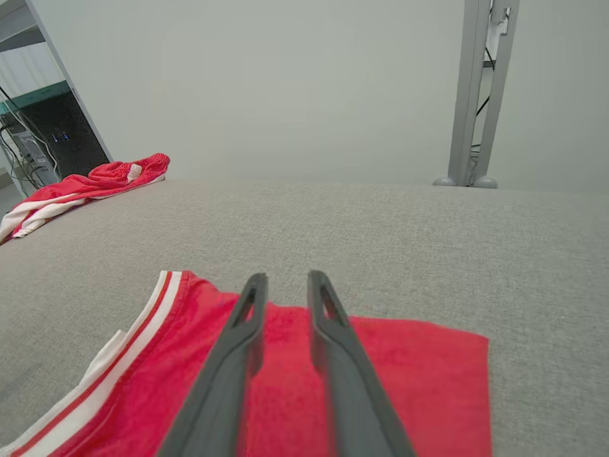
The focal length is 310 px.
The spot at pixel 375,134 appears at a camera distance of 639 mm.
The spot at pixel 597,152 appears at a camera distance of 522 mm.
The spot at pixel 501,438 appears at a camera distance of 137 mm.
